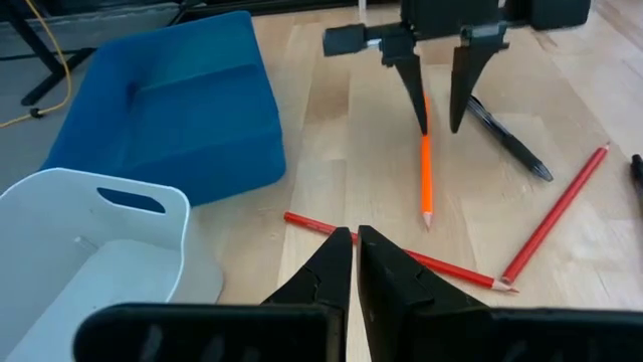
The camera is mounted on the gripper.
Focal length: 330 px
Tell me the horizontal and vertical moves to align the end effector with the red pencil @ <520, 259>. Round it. Right by 5 in; down by 3 in
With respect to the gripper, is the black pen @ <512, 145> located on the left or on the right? Right
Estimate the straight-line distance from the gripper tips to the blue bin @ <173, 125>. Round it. 13 in
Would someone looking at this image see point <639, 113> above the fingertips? Yes
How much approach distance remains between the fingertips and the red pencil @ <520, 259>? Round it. 4 in
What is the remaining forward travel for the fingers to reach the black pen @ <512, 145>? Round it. 7 in
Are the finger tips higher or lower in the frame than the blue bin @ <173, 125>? Lower
